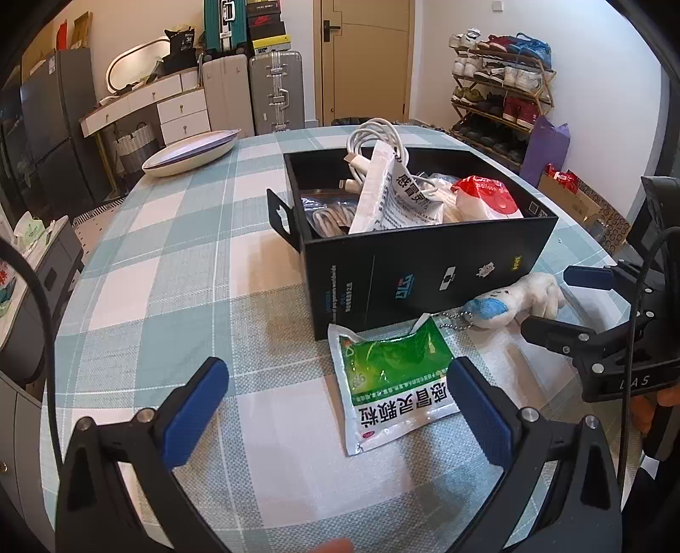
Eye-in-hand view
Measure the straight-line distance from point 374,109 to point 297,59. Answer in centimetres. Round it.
Roughly 109 centimetres.
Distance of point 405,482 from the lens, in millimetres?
Roughly 97 millimetres.
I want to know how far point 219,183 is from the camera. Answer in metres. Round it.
Roughly 0.31 metres.
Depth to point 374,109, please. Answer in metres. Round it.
Roughly 2.08 metres.
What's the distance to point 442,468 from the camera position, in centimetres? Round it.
Roughly 10 centimetres.
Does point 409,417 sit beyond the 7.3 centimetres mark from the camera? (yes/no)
Yes.
